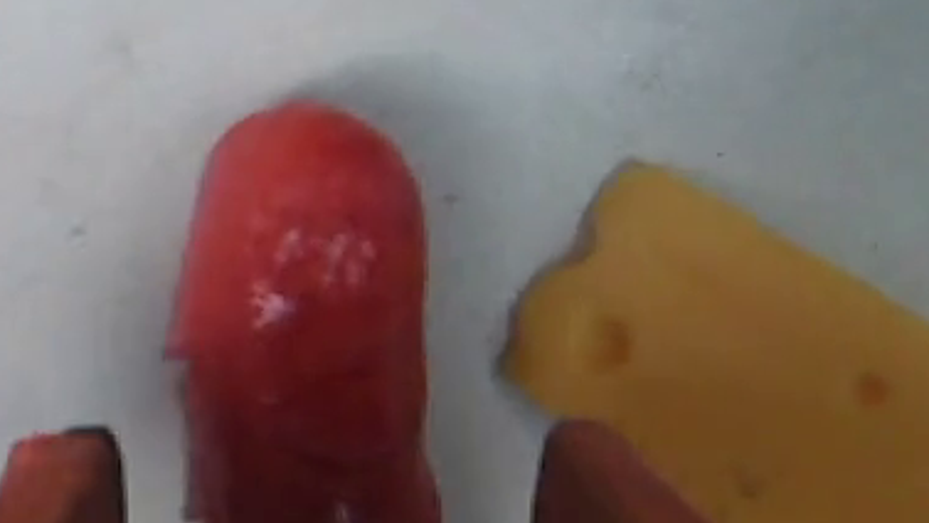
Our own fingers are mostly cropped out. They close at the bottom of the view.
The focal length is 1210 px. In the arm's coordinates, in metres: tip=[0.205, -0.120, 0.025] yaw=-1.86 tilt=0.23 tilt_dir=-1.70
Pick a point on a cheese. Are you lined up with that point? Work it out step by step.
Cheese: at (829, 437)
Going straight down, the gripper lands at: (319, 480)
Offset right in the picture ≈ 0.056 m
Offset up in the picture ≈ 0.002 m
Picture right, in the arm's axes = (cos(yaw), sin(yaw)) = (cos(-1.86), sin(-1.86)) = (-0.285, -0.958)
Picture up, in the arm's axes = (-sin(yaw), cos(yaw)) = (0.958, -0.285)
Move = offset right × picture right + offset up × picture up = 0.056 × (-0.285, -0.958) + 0.002 × (0.958, -0.285) = (-0.014, -0.054) m
New position = tip + move = (0.205, -0.120) + (-0.014, -0.054) = (0.191, -0.174) m
Length of the move = √((-0.014)² + (-0.054)²) = 0.056 m
Lined up (within 0.02 m)? 0.056 ≥ 0.02, so no
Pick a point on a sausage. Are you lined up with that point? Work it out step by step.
Sausage: at (311, 403)
Going straight down, the gripper lands at: (319, 480)
Offset right in the picture ≈ 0.000 m
Offset up in the picture ≈ 0.008 m
Picture right, in the arm's axes = (cos(yaw), sin(yaw)) = (cos(-1.86), sin(-1.86)) = (-0.285, -0.958)
Picture up, in the arm's axes = (-sin(yaw), cos(yaw)) = (0.958, -0.285)
Move = offset right × picture right + offset up × picture up = 0.000 × (-0.285, -0.958) + 0.008 × (0.958, -0.285) = (0.008, -0.002) m
New position = tip + move = (0.205, -0.120) + (0.008, -0.002) = (0.213, -0.122) m
Length of the move = √(0.008² + (-0.002)²) = 0.008 m
Lined up (within 0.02 m)? 0.008 < 0.02, so yes
